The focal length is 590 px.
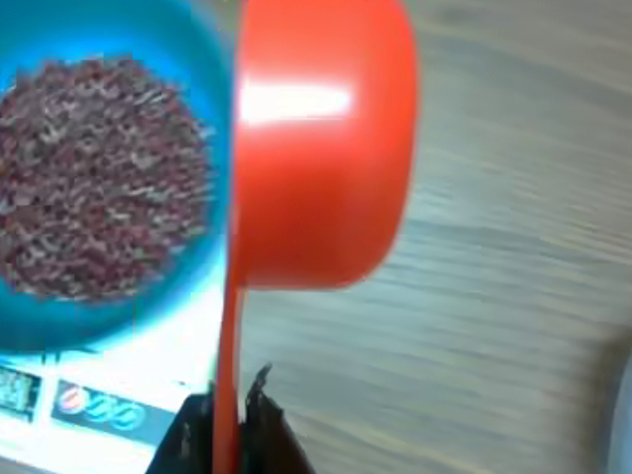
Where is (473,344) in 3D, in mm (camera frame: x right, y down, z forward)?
(80, 55, 320)

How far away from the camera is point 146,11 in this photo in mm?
250

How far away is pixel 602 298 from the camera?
0.33 meters

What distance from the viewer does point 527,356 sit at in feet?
1.05

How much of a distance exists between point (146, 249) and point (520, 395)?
7.99 inches

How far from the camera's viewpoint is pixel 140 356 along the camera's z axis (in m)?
0.29

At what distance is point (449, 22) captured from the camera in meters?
0.34

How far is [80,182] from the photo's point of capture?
0.26 m

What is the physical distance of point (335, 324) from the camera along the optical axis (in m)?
0.32

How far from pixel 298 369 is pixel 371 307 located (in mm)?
50

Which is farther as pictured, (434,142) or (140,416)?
(434,142)

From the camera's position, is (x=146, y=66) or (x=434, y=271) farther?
(x=434, y=271)

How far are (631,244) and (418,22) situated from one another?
165 mm

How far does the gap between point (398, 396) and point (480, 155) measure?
13.6 cm

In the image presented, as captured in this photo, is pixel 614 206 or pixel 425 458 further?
pixel 614 206

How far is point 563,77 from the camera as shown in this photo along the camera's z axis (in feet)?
1.11

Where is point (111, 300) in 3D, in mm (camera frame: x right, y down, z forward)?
(-95, 30, 265)
